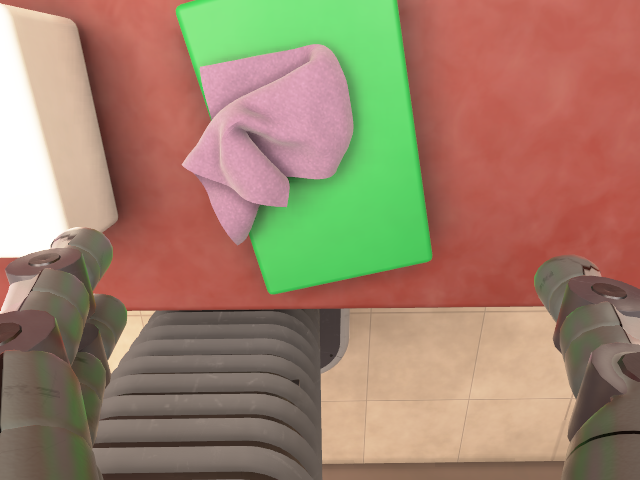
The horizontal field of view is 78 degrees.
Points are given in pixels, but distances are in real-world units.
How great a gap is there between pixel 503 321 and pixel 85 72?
135.5 cm

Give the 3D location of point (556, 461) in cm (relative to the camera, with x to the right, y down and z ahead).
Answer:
(95.1, 89.0, 159.6)

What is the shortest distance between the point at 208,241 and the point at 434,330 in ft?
3.631

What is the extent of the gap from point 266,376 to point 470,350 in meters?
1.075

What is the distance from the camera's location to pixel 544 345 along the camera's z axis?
1.376 m

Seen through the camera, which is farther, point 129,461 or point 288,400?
point 288,400

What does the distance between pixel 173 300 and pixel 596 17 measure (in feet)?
1.575

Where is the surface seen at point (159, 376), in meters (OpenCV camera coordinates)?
(-0.205, 0.174, 0.507)

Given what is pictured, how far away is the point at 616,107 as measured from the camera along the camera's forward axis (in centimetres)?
36.2

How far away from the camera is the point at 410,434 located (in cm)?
153.5

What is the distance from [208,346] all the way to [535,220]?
1.475 ft

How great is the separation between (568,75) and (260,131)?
0.915 feet

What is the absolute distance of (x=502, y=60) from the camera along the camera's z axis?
346mm

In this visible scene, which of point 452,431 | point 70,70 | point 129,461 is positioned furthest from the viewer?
point 452,431

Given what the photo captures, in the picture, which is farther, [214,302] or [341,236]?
[214,302]

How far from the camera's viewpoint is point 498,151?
377 mm

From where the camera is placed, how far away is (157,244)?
41.1 centimetres

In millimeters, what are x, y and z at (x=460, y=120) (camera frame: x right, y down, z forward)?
(129, -110, 366)

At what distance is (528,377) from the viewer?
143.0 cm

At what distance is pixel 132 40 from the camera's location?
1.108 ft

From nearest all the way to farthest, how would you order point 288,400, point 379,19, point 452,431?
point 379,19 < point 288,400 < point 452,431

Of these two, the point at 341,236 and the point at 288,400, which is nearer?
the point at 341,236

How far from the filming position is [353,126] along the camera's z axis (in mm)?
318
